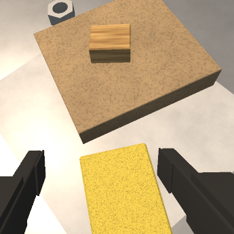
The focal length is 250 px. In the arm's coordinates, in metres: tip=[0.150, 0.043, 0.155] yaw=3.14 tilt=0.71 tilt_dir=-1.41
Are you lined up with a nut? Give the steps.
Nut: pixel (60, 8)
Where the gripper would land if lowered vertically: (110, 189)
Gap right in the image ≈ -0.063 m
Gap up in the image ≈ 0.293 m
Image right, in the arm's axes = (cos(yaw), sin(yaw)) = (cos(3.14), sin(3.14)) = (-1.000, 0.002)
Image up, in the arm's axes = (-sin(yaw), cos(yaw)) = (-0.002, -1.000)
Move = gap right × image right + gap up × image up = -0.063 × (-1.000, 0.002) + 0.293 × (-0.002, -1.000) = (0.062, -0.293) m
New position = tip + move = (0.150, 0.043) + (0.062, -0.293) = (0.212, -0.250) m
Length of the move = √(0.062² + (-0.293)²) = 0.299 m
Lined up (within 0.02 m)? 0.299 ≥ 0.02, so no
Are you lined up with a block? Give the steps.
Block: pixel (110, 43)
Where the gripper would land if lowered vertically: (110, 189)
Gap right in the image ≈ 0.011 m
Gap up in the image ≈ 0.160 m
Image right, in the arm's axes = (cos(yaw), sin(yaw)) = (cos(3.14), sin(3.14)) = (-1.000, 0.002)
Image up, in the arm's axes = (-sin(yaw), cos(yaw)) = (-0.002, -1.000)
Move = gap right × image right + gap up × image up = 0.011 × (-1.000, 0.002) + 0.160 × (-0.002, -1.000) = (-0.011, -0.160) m
New position = tip + move = (0.150, 0.043) + (-0.011, -0.160) = (0.139, -0.117) m
Length of the move = √((-0.011)² + (-0.160)²) = 0.160 m
Lined up (within 0.02 m)? 0.160 ≥ 0.02, so no
